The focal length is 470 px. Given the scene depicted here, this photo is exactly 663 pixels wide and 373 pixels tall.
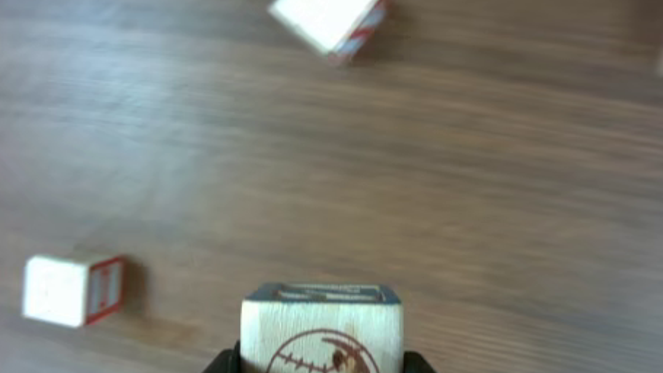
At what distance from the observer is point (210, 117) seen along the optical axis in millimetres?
227

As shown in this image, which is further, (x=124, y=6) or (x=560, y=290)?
(x=124, y=6)

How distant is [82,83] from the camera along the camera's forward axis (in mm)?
236

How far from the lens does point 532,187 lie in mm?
208

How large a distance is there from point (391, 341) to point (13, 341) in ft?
0.83

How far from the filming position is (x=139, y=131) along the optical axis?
0.23 m

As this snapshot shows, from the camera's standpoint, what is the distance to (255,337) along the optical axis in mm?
84

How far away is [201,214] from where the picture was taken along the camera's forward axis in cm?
23.0

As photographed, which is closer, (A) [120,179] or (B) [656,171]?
(B) [656,171]

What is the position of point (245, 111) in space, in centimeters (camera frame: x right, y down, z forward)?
(-4.1, -3.5, 22.4)

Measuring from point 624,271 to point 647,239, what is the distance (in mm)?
17

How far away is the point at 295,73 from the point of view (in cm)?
22.0

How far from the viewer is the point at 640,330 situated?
204 millimetres

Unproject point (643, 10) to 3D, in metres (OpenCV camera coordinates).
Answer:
(0.129, -0.073, 0.198)

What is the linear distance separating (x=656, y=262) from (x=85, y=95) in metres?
0.28

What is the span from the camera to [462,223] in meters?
0.21

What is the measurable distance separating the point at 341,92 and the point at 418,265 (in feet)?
0.28

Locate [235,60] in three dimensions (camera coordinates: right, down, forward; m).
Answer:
(-0.045, -0.059, 0.224)

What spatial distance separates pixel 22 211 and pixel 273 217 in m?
0.14

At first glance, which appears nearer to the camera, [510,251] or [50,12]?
[510,251]

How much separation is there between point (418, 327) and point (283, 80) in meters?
0.13
